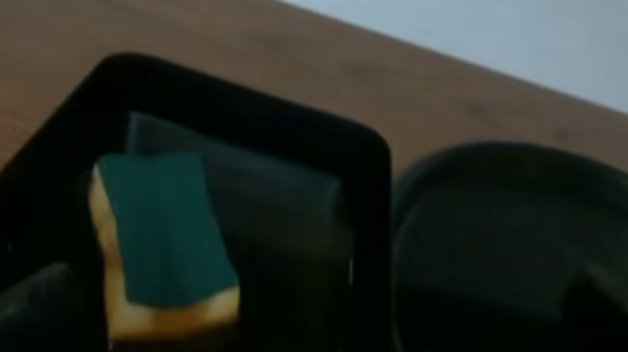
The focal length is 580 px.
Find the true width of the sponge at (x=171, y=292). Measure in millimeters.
Approximately 51 mm.
